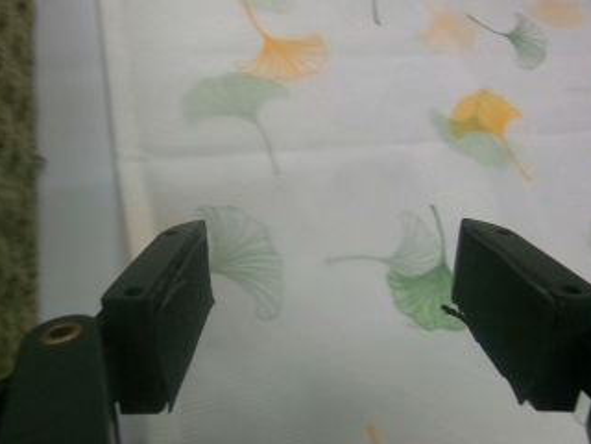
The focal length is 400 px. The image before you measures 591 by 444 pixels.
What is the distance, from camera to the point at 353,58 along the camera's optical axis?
0.761 feet

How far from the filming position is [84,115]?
176 mm

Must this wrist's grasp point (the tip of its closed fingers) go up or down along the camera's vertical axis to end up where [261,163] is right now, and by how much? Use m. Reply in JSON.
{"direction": "up", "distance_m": 0.035}

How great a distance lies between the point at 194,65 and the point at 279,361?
14.7 centimetres

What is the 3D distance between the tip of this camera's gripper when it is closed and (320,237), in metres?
0.067

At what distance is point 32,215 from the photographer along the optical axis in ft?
0.491

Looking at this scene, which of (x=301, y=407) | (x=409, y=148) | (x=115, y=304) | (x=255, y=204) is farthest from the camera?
(x=409, y=148)

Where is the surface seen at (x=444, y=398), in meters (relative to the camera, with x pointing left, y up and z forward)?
(-0.062, -0.073, 0.166)

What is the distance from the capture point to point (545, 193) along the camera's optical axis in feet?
0.758

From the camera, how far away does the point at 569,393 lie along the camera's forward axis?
0.237 feet

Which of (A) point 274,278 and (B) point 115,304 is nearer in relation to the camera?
(B) point 115,304

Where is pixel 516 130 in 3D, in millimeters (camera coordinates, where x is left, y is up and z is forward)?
(-135, 56, 245)

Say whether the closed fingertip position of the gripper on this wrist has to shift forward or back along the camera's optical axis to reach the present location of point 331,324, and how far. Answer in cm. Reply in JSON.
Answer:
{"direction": "forward", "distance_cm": 5.2}

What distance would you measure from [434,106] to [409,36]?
5.4 centimetres

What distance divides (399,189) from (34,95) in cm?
17.2

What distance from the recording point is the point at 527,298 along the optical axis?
2.94 inches

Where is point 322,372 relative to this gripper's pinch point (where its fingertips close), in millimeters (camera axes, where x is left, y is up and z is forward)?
(-1, -51, 43)

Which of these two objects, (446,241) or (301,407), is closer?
(301,407)

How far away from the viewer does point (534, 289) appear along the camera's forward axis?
0.240 feet

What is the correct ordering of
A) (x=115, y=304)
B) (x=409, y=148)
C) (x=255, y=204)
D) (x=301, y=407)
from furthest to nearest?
(x=409, y=148) → (x=255, y=204) → (x=301, y=407) → (x=115, y=304)

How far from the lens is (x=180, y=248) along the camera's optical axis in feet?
0.273

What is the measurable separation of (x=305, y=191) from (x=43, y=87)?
0.412 ft

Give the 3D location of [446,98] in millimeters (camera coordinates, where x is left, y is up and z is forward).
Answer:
(-90, 74, 240)

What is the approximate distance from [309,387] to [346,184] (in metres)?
0.095

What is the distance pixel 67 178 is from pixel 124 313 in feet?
0.404

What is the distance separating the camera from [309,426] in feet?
0.486
